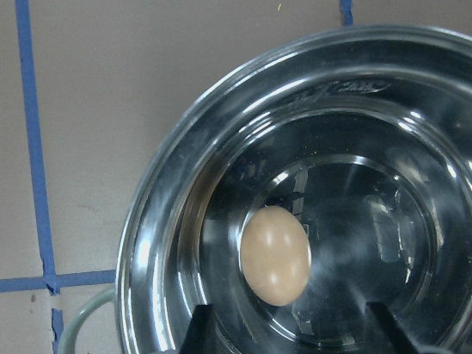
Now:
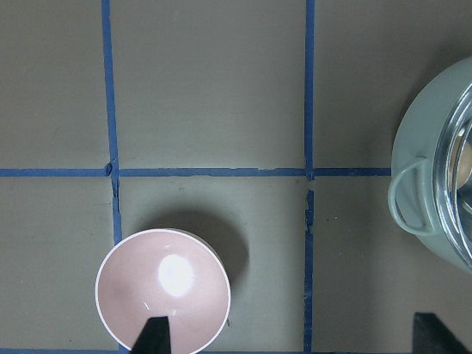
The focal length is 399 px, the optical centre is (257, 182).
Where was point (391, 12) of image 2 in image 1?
[149, 28]
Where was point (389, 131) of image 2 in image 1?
hidden
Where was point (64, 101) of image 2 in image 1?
out of view
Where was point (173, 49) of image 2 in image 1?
out of view
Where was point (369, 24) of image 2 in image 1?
[117, 48]
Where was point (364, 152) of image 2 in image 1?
hidden
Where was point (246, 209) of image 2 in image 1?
out of view
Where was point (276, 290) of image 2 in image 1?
out of view
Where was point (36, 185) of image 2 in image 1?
out of view
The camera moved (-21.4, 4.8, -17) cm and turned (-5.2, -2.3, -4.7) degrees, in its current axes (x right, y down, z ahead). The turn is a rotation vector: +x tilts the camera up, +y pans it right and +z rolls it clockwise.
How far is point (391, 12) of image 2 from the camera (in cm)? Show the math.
Match in image 1: (149, 28)
Lens distortion: small
Corrected for the turn = (149, 28) rotated by (5.2, 2.3, 4.7) degrees = (177, -22)
Disparity in x = 177 - 391 = -214 px
Pixels from centre = 177 - 257 = -80 px
Depth = (focal length * move right - pixels from centre * move ahead) / disparity = (399 * (-21.4) - (-80) * (-17)) / (-214) = (-8538.6 - 1360) / (-214) = -9898.6 / (-214) = 46.3 cm
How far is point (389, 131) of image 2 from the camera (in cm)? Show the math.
Match in image 1: hidden, so can't triangulate
Depth by eye ~ 47.9 cm
